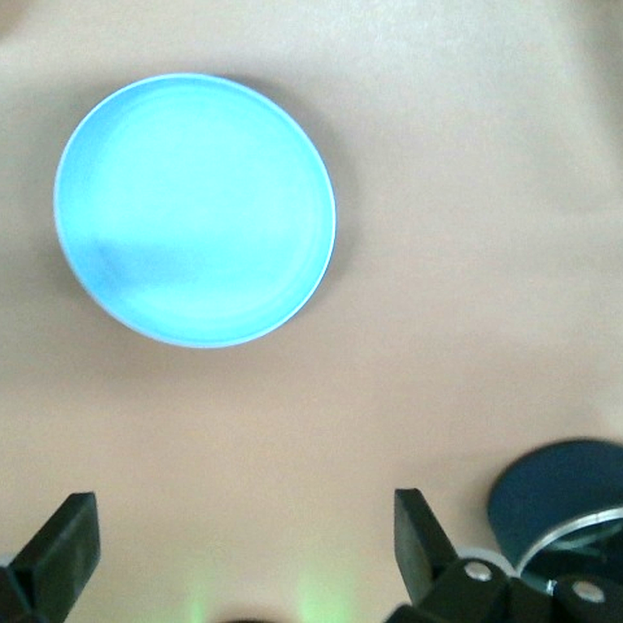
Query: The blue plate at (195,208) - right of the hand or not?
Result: no
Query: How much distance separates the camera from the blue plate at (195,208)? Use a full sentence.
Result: In camera coordinates, the blue plate at (195,208) has a depth of 37.8 centimeters.
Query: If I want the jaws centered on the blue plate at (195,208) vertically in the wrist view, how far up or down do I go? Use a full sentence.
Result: In the end effector frame, the vertical misalignment between the approach axis and the blue plate at (195,208) is 11.3 centimeters up.
